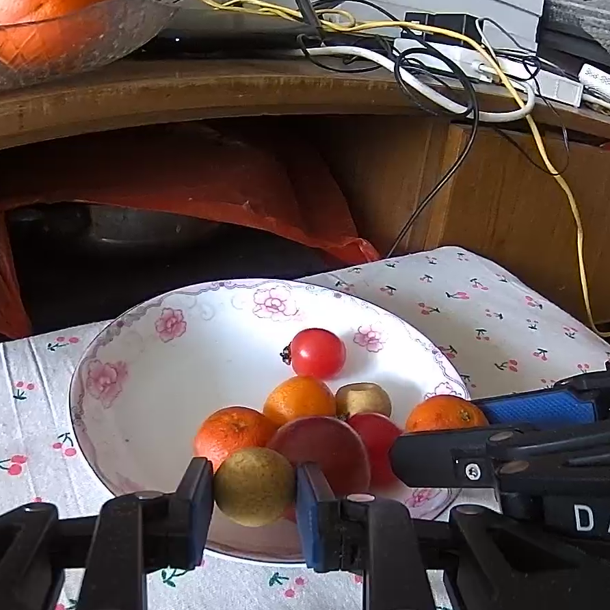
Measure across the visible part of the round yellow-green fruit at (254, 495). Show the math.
Actual size ≈ 2.4 cm
Edges: (254, 446), (254, 526)
Size in pixels = 526 - 446 = 80 px
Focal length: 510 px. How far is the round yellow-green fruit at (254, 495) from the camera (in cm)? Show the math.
Depth = focal length * actual size / size in pixels = 510 * 2.4 / 80 = 15.3 cm
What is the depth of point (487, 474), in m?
0.13
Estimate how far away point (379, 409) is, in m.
0.23
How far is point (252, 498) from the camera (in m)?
0.14
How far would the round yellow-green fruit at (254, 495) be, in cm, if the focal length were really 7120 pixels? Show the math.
Depth = focal length * actual size / size in pixels = 7120 * 2.4 / 80 = 213.6 cm
